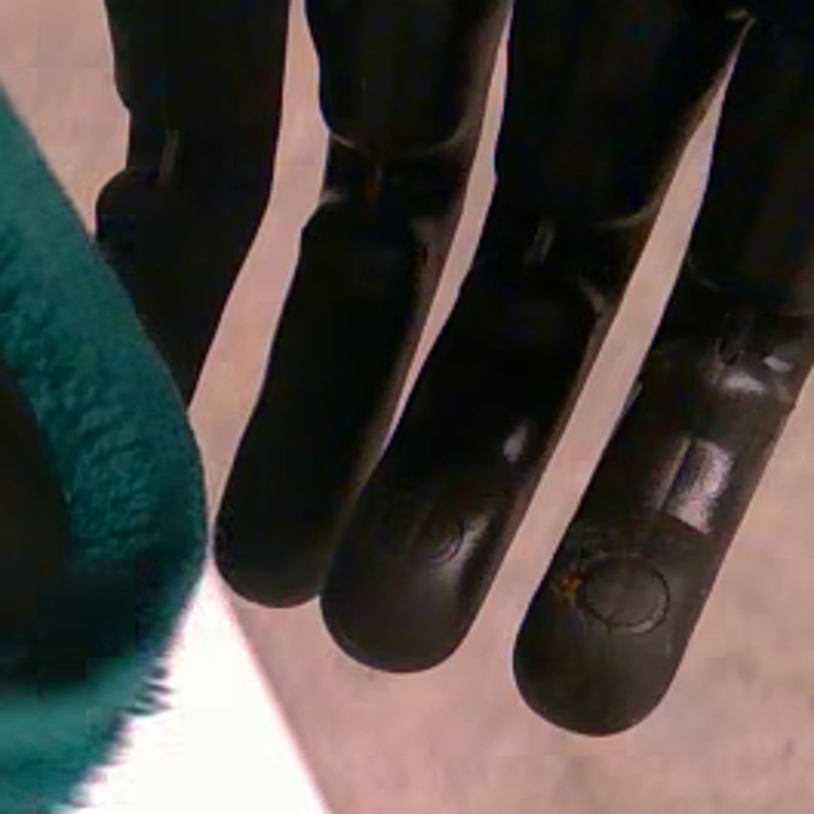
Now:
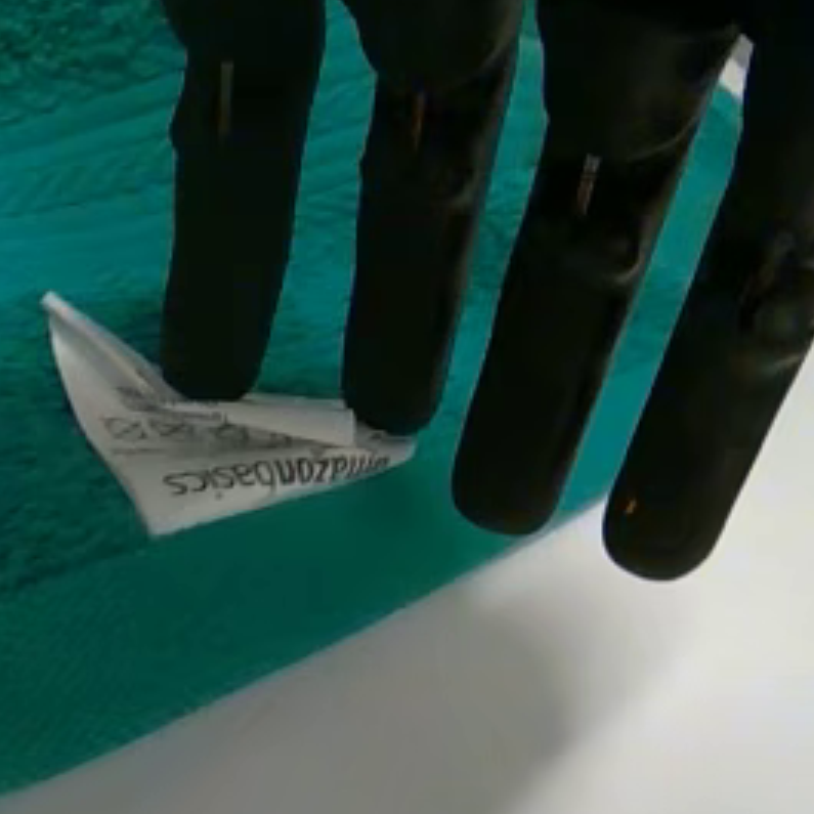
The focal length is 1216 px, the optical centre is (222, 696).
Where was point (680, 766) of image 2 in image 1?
out of view
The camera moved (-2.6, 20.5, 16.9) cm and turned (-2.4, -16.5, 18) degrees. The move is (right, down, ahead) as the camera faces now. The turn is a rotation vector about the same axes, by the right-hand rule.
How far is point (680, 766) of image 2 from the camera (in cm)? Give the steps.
In image 1: out of view, so can't triangulate
Depth ≈ 18.1 cm
